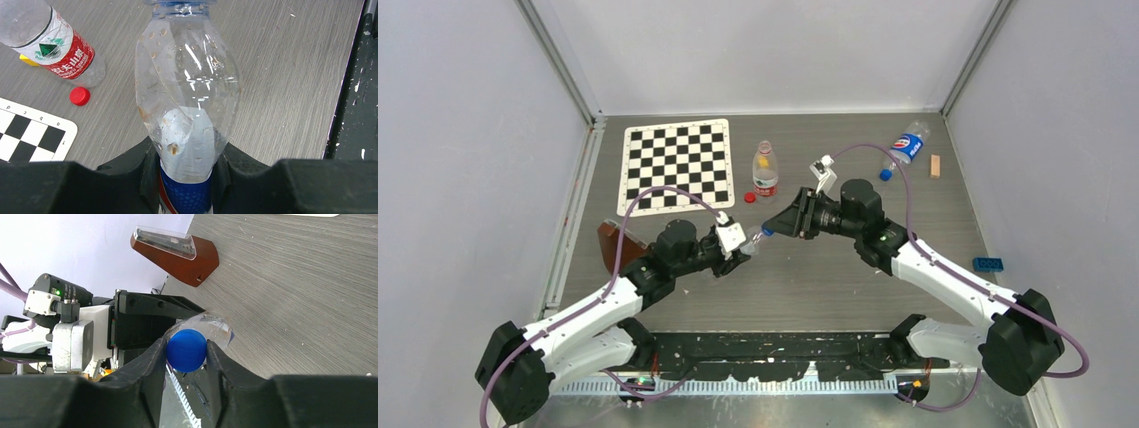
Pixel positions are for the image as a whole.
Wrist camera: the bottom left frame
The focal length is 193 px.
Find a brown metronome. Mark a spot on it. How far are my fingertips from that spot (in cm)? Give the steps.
Where the fingertips would meet: at (186, 343), depth ≈ 14.9 cm
Brown metronome: at (188, 261), depth ≈ 44.9 cm
Forward = object depth − fingertip depth = 44.9 − 14.9 = 30.0 cm
Right of the fingertips ≈ -0.2 cm
Down from the fingertips ≈ -15.8 cm
Total distance = √(forward² + right² + down²) = √(30.0² + (-0.2)² + (-15.8)²) = 33.9 cm
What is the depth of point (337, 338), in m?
0.252
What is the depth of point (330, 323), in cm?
26.1
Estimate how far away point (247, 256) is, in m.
0.401
